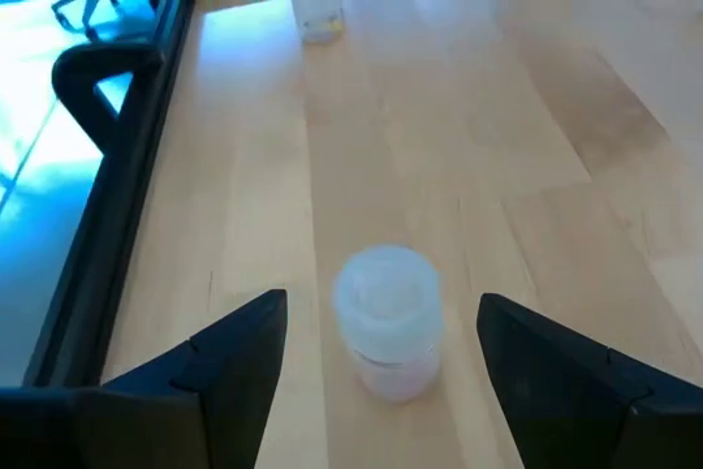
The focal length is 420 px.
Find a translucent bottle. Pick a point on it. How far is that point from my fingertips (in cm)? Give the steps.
Where the fingertips would meet: at (385, 312), depth ≈ 11.0 cm
Translucent bottle: at (387, 297), depth ≈ 11.9 cm
Ahead = object depth - fingertip depth = 11.9 - 11.0 = 0.9 cm
Right of the fingertips ≈ 0.1 cm
Down from the fingertips ≈ -0.2 cm
Distance = √(ahead² + right² + down²) = √(0.9² + 0.1² + (-0.2)²) = 0.9 cm
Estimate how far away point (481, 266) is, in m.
0.189
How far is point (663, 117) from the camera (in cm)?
22.3
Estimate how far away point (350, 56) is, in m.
0.303
